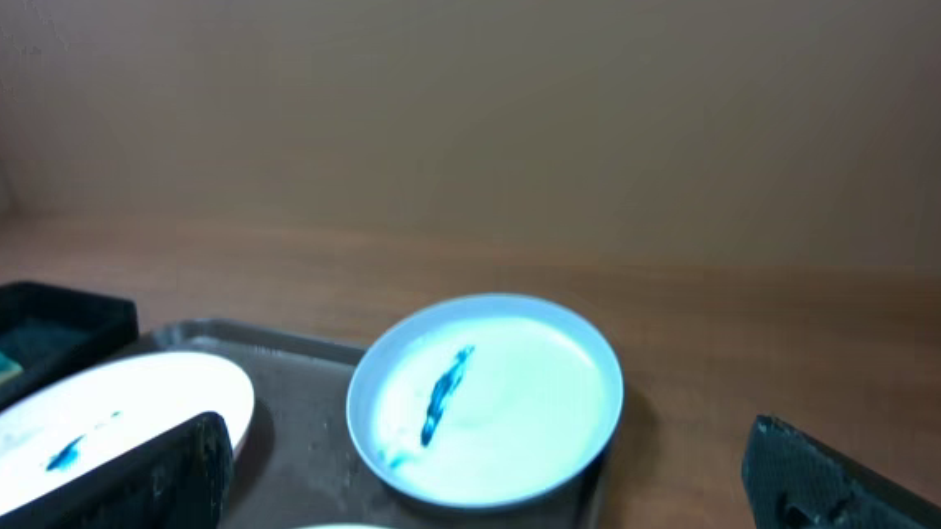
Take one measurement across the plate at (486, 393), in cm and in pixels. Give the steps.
Actual size ≈ 18.1 cm
Edges: (348, 401), (622, 401)
Size in pixels = 622 − 348 = 274 px
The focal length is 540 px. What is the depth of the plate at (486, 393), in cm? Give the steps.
Distance from the camera = focal length × actual size ÷ size in pixels = 540 × 18.1 ÷ 274 = 35.7 cm
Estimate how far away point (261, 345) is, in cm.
46.4
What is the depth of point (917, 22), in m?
0.461
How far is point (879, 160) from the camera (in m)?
0.514
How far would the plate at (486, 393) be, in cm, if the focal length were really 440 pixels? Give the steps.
Distance from the camera = focal length × actual size ÷ size in pixels = 440 × 18.1 ÷ 274 = 29.1 cm
